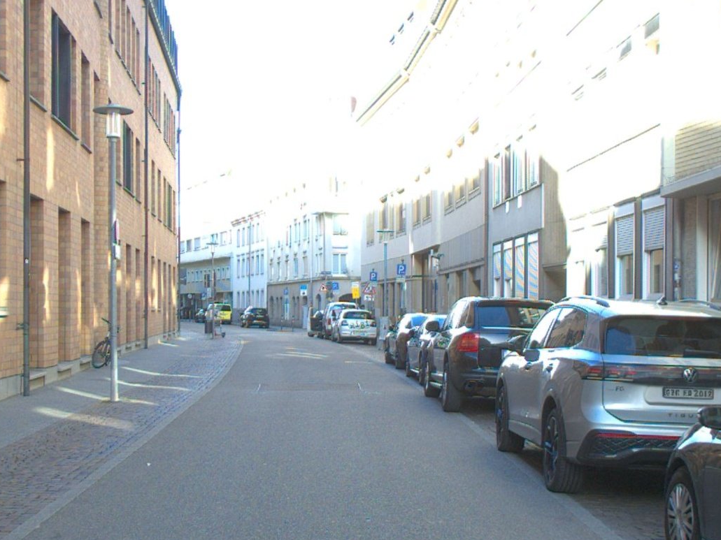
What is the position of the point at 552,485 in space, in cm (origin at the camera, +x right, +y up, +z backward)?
(167, -180, -991)

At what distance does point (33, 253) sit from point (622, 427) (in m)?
15.1

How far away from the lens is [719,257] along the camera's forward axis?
15.9 meters

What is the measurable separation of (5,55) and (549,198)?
508 inches

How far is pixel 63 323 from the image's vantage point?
24610 mm

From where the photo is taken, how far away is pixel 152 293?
44.7 meters

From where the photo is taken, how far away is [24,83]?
1992cm

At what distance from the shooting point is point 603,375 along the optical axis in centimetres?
919

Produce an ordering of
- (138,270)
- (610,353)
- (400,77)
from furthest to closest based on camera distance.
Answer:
(400,77) → (138,270) → (610,353)

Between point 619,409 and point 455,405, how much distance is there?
312 inches

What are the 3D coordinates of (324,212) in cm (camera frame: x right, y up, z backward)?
(-254, 385, -7984)

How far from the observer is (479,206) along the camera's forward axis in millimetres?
35732

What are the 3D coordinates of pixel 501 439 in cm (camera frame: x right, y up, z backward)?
(162, -187, -1312)

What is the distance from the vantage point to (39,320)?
2165 cm

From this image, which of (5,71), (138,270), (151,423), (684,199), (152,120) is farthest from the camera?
(152,120)

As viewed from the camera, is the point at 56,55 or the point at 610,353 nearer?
the point at 610,353

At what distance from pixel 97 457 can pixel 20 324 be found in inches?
336

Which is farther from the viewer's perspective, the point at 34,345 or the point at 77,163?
the point at 77,163

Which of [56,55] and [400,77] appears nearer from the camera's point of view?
[56,55]

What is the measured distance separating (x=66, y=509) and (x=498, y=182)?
83.0 feet

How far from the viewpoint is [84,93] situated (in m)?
27.6

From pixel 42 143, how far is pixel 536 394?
13.3m

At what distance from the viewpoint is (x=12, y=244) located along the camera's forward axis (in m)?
18.9
